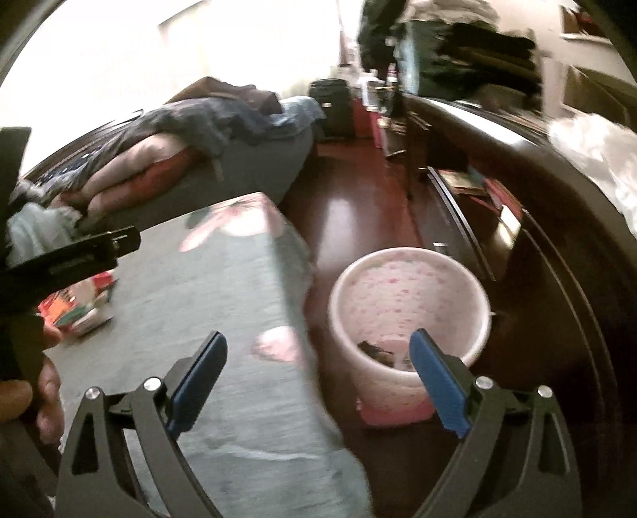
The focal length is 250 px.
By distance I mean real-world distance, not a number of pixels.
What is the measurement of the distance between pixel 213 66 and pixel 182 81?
51.8 cm

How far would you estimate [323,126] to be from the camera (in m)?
2.382

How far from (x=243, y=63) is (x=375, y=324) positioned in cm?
325.3

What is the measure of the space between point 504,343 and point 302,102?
174.2 centimetres

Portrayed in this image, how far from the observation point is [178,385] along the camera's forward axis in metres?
0.067

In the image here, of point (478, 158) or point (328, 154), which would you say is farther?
point (328, 154)

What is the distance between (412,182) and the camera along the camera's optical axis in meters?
1.154

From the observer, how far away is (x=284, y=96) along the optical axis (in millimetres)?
2442

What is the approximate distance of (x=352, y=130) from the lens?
2404 millimetres

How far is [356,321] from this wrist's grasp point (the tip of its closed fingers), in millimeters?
304

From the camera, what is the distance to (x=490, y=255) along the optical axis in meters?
0.430

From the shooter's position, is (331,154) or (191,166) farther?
(331,154)

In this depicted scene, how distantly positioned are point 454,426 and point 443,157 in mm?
921

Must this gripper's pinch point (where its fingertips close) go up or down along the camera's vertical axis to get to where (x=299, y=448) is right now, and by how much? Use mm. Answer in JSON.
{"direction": "down", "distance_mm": 81}

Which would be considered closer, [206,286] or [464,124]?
[206,286]

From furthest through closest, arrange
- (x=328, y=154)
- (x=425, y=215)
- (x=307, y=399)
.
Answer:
(x=328, y=154) → (x=425, y=215) → (x=307, y=399)

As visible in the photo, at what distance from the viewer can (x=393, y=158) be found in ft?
6.104

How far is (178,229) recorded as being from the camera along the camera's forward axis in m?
0.372

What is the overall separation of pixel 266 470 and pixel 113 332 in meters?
0.244

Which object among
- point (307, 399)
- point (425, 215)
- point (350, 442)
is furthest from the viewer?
point (425, 215)

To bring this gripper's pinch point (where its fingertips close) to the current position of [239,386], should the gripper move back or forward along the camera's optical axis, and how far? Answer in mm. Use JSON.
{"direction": "forward", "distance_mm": 33}

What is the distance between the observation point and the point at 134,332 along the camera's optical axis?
0.691ft

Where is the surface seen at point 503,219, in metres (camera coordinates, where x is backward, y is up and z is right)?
(-0.510, 0.120, 0.488)

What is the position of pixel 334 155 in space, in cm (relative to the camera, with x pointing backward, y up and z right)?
(-218.1, 104.3, 14.5)

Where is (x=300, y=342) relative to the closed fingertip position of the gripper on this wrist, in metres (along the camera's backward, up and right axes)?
(-0.069, -0.029, -0.017)

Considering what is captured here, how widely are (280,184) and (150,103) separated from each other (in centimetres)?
271.5

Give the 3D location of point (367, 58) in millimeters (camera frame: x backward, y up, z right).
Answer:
(-1109, 1294, 302)
